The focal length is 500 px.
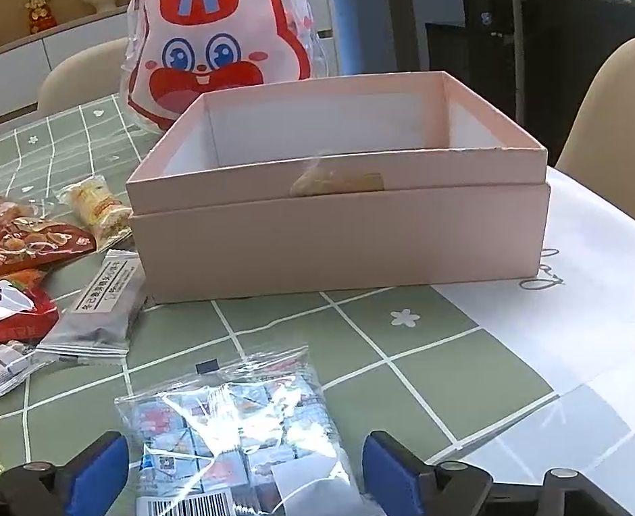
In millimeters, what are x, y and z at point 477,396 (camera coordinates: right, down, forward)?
(61, 50, 177)

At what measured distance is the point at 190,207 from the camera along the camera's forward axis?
0.226 m

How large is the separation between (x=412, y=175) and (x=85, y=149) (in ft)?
1.546

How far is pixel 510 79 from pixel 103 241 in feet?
7.553

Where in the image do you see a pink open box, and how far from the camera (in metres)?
[340,162], 0.217 metres

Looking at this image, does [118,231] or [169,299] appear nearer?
[169,299]

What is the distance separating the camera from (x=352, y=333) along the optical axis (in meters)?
0.216

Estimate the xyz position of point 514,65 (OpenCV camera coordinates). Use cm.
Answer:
(94.4, -91.7, 213.8)

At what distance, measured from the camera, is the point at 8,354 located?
0.206 meters

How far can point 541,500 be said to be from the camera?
77mm

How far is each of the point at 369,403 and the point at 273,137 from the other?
27.0cm

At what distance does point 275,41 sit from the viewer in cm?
46.5

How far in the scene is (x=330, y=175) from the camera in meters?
0.219

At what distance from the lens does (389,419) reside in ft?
0.566

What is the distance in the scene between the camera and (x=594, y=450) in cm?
15.0

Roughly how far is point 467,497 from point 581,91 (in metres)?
2.226

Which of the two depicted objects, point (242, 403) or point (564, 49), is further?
point (564, 49)

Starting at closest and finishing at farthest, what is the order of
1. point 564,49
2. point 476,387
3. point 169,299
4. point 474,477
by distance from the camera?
point 474,477, point 476,387, point 169,299, point 564,49
